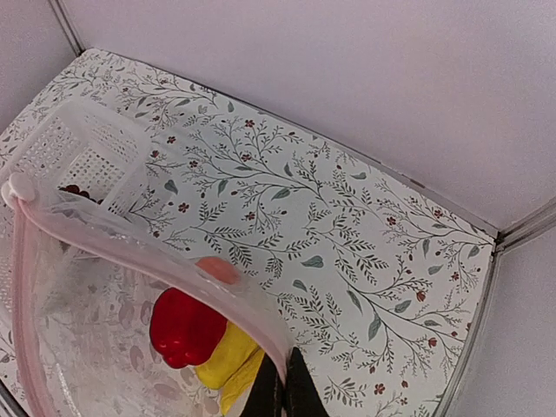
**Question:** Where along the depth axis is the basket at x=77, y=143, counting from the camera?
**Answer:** 476 mm or so.

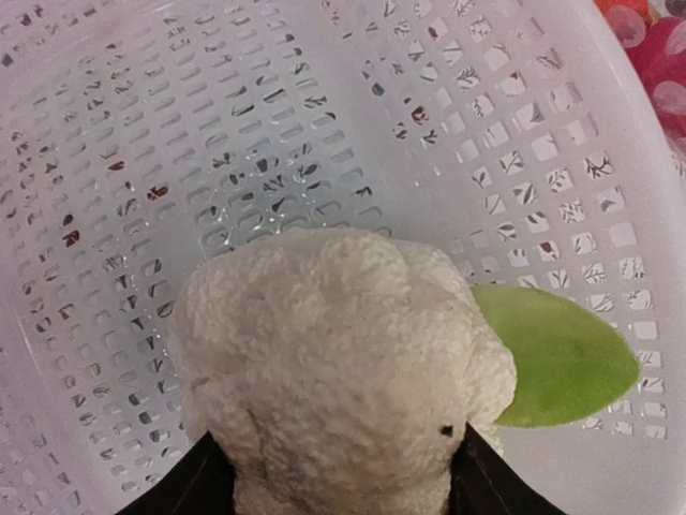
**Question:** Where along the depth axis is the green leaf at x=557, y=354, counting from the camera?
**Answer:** 95 mm or so.

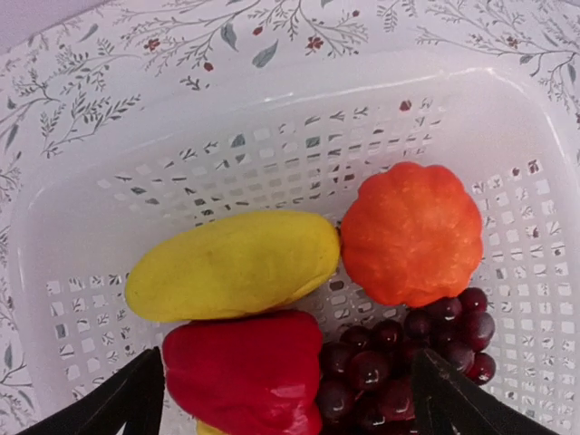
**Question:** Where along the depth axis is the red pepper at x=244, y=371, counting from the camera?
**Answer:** 126 mm or so.

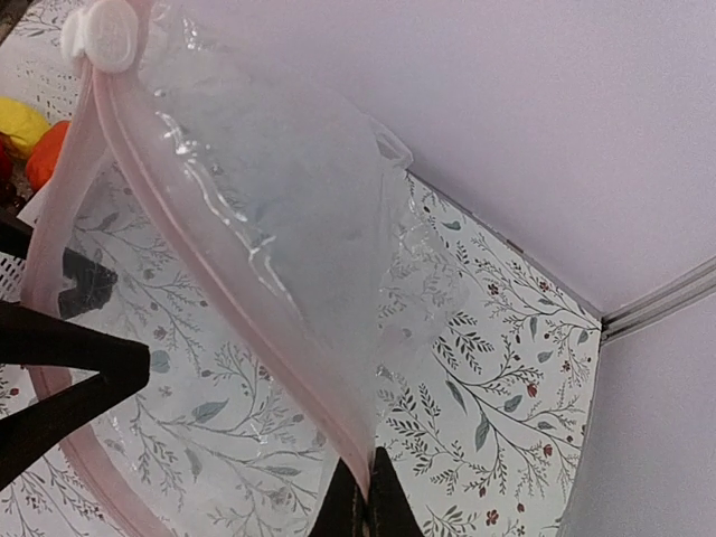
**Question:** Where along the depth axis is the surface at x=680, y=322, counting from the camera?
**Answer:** 386 mm or so.

